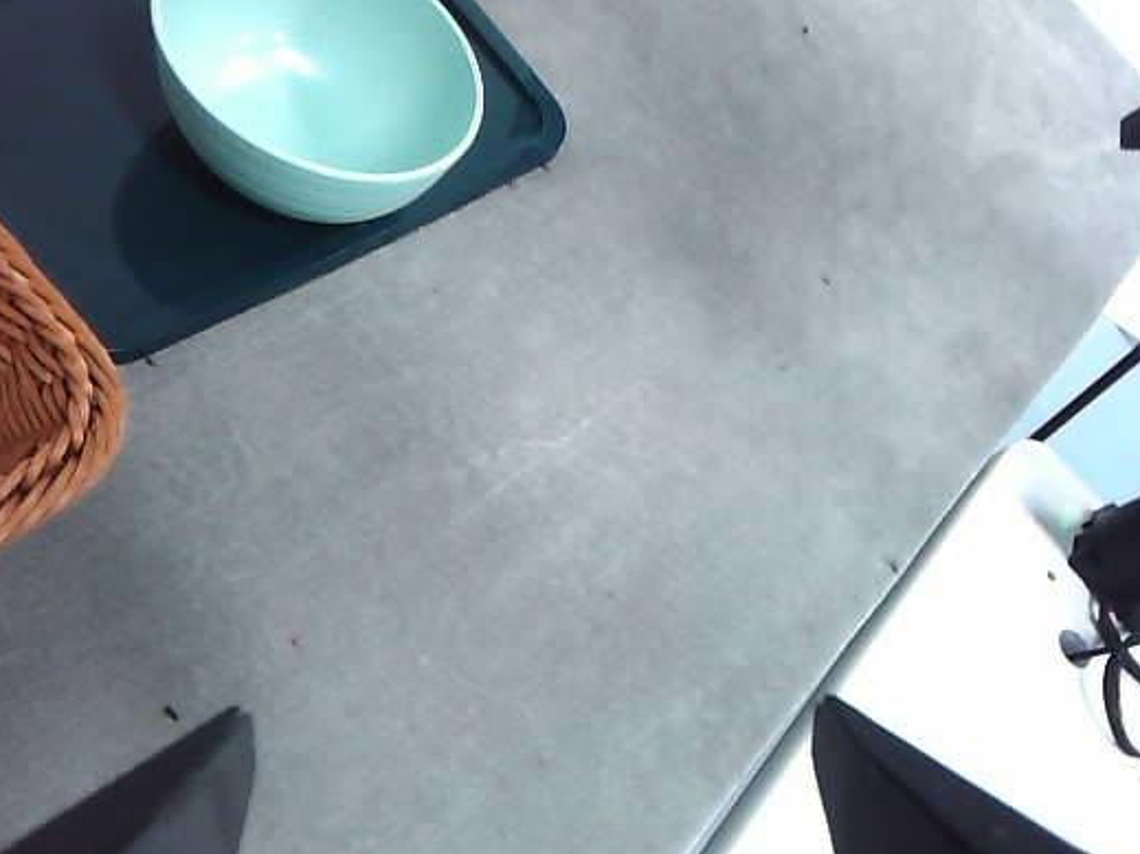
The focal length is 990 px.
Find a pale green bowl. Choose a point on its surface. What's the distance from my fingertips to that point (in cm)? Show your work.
Where the fingertips would meet: pixel (545, 730), depth ≈ 12.3 cm
Pale green bowl: pixel (323, 82), depth ≈ 42.4 cm
Ahead = object depth - fingertip depth = 42.4 - 12.3 = 30.1 cm
Right of the fingertips ≈ -9.1 cm
Down from the fingertips ≈ -20.3 cm
Total distance = √(ahead² + right² + down²) = √(30.1² + (-9.1)² + (-20.3)²) = 37.4 cm
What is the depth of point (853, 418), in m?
0.50
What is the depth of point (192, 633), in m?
0.32
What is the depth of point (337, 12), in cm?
41.3
